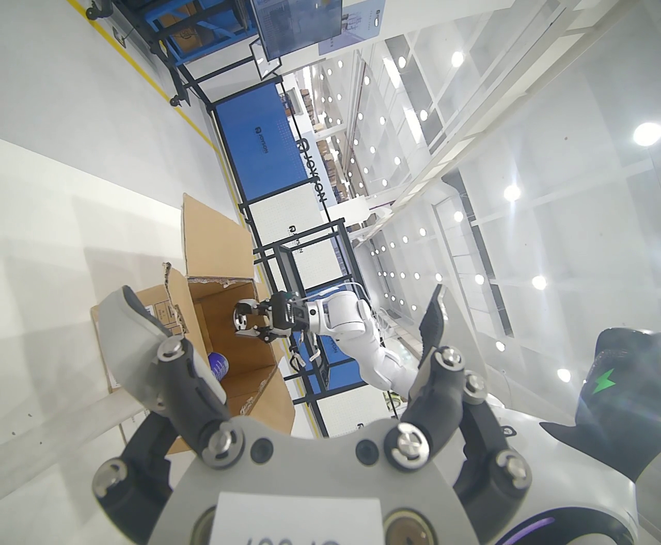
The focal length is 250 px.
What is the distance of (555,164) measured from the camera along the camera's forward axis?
11.851ft

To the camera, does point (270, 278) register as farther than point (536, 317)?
No

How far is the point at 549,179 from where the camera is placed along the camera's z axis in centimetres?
371.3

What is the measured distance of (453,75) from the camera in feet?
13.074

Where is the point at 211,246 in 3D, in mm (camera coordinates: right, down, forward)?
(-172, -51, 408)

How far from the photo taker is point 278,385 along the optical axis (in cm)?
55.8

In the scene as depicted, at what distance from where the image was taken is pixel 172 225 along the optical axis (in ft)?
2.059

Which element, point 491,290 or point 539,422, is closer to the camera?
point 539,422

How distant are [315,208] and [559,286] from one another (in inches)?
162.91

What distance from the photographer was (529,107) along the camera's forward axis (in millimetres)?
3823

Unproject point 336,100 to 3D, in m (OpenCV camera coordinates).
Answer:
(0.457, -3.817, 5.239)

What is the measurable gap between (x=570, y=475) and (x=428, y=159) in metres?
5.550

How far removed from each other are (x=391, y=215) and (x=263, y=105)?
3.943 m

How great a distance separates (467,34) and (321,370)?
17.447 feet

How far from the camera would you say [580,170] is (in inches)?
132.34

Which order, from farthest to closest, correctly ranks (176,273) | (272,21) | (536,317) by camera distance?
(536,317)
(272,21)
(176,273)

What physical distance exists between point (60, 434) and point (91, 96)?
1908 mm

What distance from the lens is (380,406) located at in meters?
3.375

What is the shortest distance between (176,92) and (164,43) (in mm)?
430

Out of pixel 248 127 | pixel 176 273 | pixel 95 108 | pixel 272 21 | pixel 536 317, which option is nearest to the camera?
pixel 176 273

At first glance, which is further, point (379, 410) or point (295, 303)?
point (379, 410)

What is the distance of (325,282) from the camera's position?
3404 millimetres

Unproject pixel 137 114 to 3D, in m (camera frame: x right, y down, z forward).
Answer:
(-1.318, -1.200, 1.732)
